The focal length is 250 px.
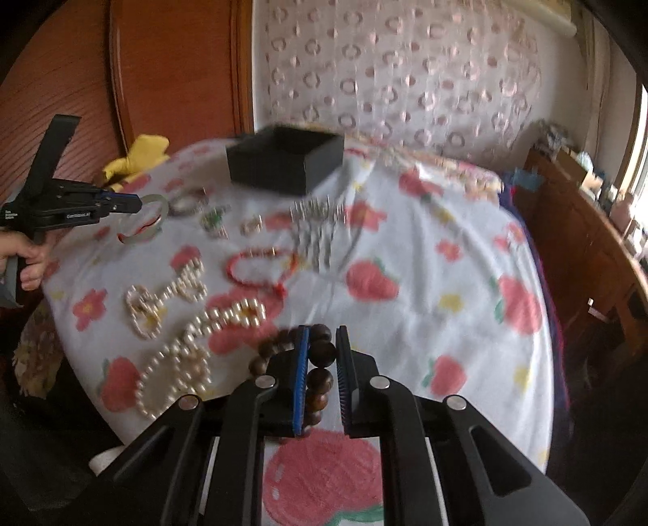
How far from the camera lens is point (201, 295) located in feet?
0.643

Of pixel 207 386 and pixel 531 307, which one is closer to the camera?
pixel 207 386

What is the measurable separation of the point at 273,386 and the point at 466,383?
0.156 meters

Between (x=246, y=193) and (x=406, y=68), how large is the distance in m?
1.914

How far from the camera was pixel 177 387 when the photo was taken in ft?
0.455

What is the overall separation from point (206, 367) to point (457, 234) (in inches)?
11.74

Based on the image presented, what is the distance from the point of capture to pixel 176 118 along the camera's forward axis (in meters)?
0.776

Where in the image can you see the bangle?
(156, 221)

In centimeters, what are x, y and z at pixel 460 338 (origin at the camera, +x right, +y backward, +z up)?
(11.4, -17.9, -5.4)

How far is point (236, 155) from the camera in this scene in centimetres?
29.3

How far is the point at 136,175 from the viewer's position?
55.7cm

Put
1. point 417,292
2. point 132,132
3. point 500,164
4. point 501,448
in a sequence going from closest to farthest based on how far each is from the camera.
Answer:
point 501,448, point 417,292, point 132,132, point 500,164

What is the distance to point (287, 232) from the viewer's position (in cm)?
25.6

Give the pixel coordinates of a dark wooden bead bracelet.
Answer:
[320,350]

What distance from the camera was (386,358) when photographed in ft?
0.555

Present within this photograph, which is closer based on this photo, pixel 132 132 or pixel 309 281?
pixel 309 281

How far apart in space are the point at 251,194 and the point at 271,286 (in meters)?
0.159

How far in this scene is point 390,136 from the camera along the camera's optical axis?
1.803 meters

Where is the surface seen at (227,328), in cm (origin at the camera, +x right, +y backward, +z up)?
(-7.3, -17.9, -4.2)
